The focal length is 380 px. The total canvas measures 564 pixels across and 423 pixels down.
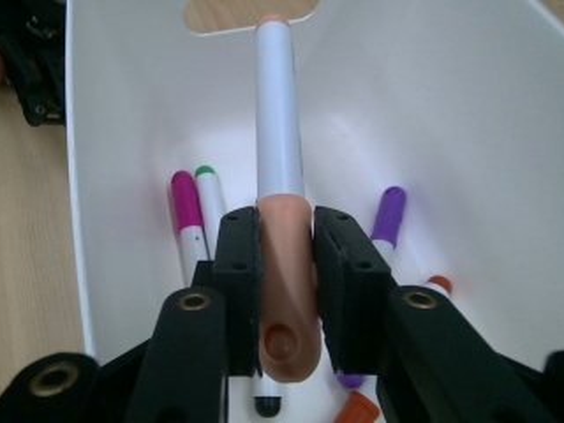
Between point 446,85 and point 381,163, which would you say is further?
point 381,163

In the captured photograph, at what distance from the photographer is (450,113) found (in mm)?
221

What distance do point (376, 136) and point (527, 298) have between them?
143 millimetres

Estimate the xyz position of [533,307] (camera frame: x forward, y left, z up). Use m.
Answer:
(0.201, -0.125, -0.048)

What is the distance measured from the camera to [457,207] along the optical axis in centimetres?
23.5

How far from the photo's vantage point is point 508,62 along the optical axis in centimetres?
17.7

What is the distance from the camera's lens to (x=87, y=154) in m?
0.120

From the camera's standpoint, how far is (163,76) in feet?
0.779

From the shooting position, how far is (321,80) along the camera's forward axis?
0.282 metres

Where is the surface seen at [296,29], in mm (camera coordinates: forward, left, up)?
(247, -9, 117)

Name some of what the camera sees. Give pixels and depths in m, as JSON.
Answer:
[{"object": "peach-coloured cap", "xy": [288, 263], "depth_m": 0.089}]

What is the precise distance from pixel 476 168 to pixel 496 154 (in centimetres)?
1.6

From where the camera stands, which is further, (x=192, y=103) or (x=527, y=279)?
(x=192, y=103)

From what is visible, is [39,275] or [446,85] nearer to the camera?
[446,85]

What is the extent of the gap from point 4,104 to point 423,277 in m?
0.351

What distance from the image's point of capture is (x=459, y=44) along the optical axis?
201 millimetres

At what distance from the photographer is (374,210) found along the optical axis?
274mm
